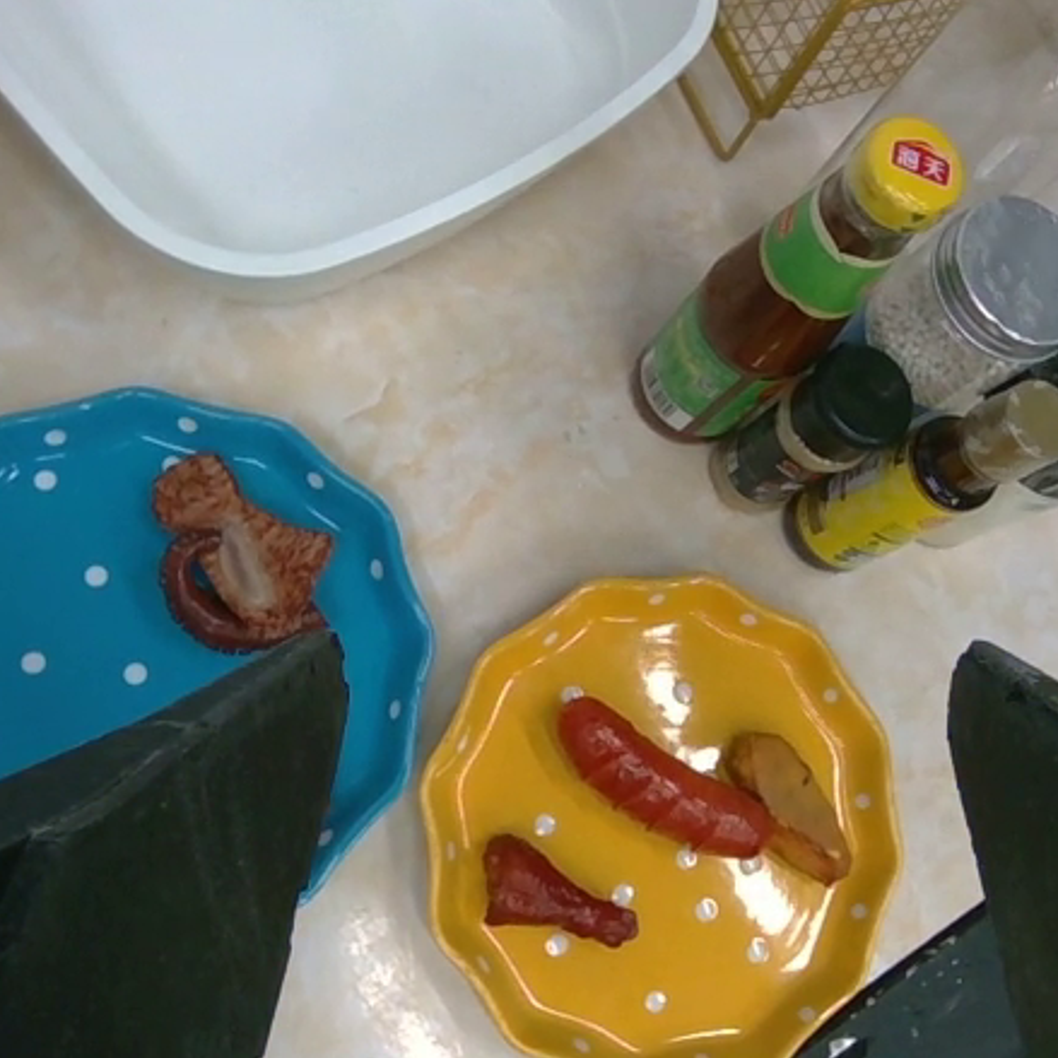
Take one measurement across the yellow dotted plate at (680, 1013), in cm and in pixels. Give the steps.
Physical span ≈ 18.9 cm
Edge pixels: (431, 856), (893, 818)
Apparent span = √((893 − 431)² + (856 − 818)²) = 464 px
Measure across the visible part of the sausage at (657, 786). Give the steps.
Physical span ≈ 9.1 cm
Edge pixels: (560, 725), (760, 851)
Apparent span = √((760 − 560)² + (851 − 725)²) = 236 px
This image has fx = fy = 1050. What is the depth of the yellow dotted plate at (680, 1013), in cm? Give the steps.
Distance = focal length × physical span ÷ apparent span = 1050 × 18.9 ÷ 464 = 42.8 cm
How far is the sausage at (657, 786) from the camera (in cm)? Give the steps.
Distance = focal length × physical span ÷ apparent span = 1050 × 9.1 ÷ 236 = 40.5 cm
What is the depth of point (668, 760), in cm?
39.6
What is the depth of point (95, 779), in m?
0.09
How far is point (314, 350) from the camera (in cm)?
42.6
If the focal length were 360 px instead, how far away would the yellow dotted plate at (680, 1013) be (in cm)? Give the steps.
Distance = focal length × physical span ÷ apparent span = 360 × 18.9 ÷ 464 = 14.7 cm
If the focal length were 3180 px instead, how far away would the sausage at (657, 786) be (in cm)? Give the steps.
Distance = focal length × physical span ÷ apparent span = 3180 × 9.1 ÷ 236 = 122.6 cm
